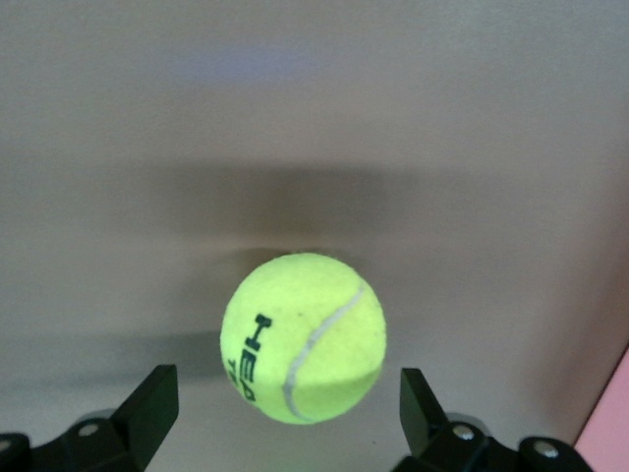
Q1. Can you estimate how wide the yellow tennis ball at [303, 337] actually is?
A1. 2.4 inches.

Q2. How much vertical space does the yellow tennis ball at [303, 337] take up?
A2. 2.4 inches.

